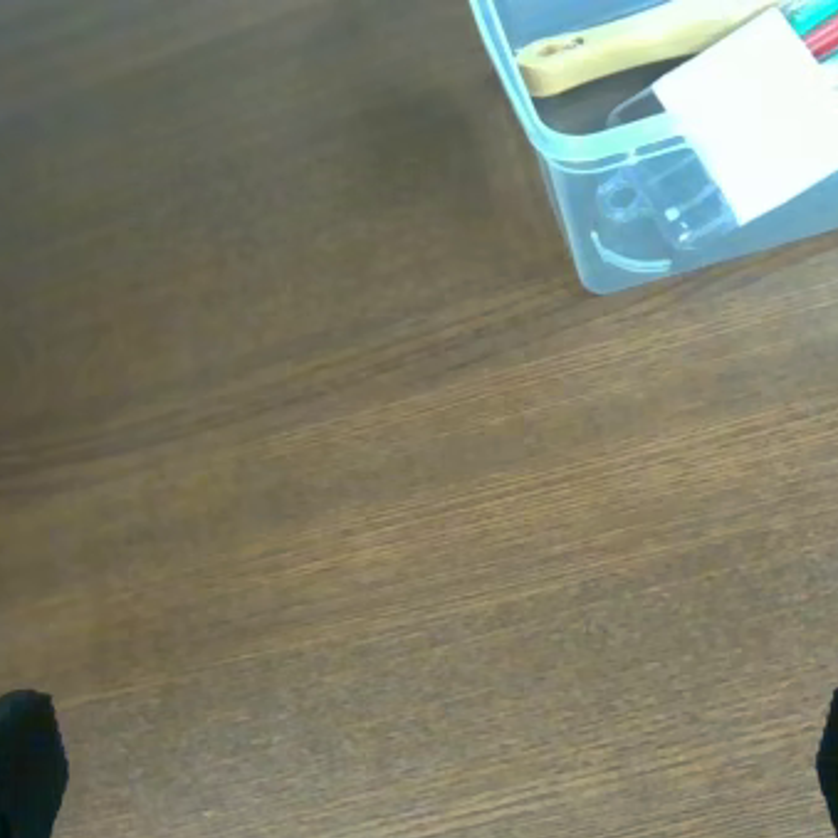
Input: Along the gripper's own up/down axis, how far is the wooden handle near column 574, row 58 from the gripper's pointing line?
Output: Up by 7.1 cm.
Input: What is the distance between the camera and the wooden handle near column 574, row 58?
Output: 36.3 cm.
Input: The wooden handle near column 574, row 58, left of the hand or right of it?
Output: Right.
